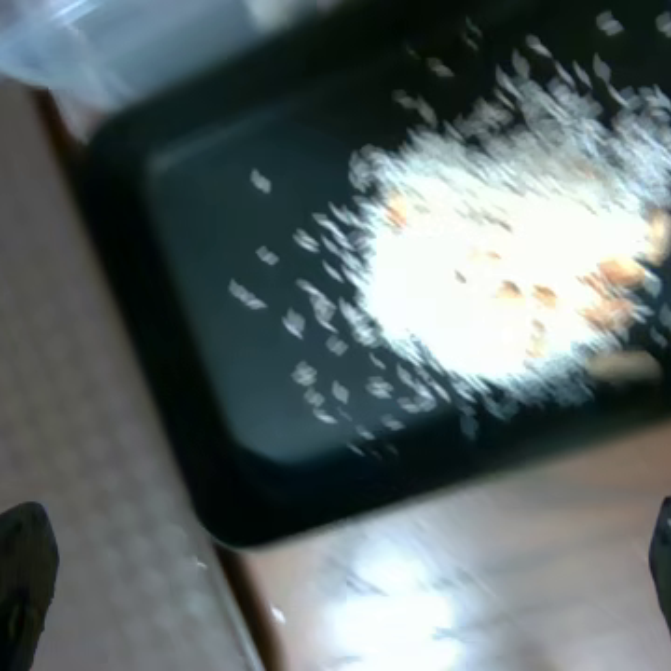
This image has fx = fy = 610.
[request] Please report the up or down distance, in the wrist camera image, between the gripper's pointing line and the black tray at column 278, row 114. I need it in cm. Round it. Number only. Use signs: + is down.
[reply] -5
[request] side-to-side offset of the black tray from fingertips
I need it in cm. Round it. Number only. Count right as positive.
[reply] -3
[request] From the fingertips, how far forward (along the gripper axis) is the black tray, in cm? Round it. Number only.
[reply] 21
